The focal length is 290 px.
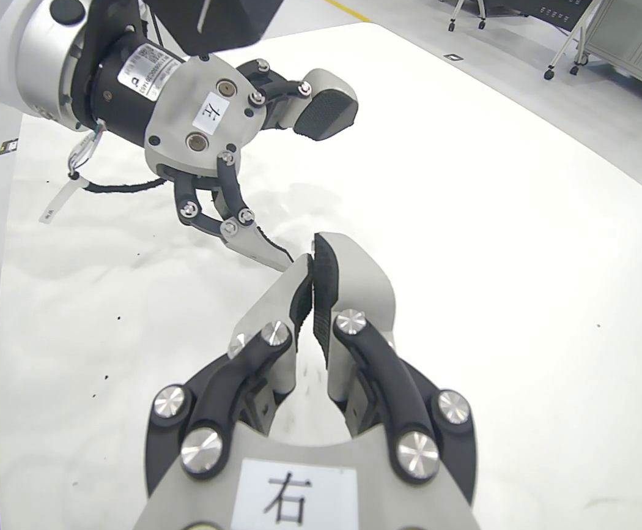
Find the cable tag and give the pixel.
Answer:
(53, 204)

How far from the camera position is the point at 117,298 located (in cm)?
20.8

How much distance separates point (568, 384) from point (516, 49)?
3.278 m

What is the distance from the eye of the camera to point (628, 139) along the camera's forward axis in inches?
66.74

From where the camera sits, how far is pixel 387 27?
2629mm

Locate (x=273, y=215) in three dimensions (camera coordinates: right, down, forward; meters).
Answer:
(-0.039, -0.045, 0.256)

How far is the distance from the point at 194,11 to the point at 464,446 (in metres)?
0.149

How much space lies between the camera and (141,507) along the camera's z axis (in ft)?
0.464

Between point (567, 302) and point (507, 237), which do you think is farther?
point (507, 237)

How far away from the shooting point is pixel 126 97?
13.6 centimetres

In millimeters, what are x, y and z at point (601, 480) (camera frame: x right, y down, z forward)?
(155, 119, 159)

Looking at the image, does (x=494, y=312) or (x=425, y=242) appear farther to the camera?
(x=425, y=242)

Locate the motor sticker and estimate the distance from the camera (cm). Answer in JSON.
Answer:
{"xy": [145, 73], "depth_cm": 13.6}

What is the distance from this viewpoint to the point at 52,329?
0.630ft

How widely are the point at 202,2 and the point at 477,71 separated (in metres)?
2.741

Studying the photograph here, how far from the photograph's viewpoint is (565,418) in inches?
6.96

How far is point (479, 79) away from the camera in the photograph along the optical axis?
2.052 metres

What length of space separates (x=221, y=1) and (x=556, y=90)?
2.804m

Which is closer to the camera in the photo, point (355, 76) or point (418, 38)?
point (355, 76)

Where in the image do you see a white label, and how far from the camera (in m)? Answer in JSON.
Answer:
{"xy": [209, 113], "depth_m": 0.155}
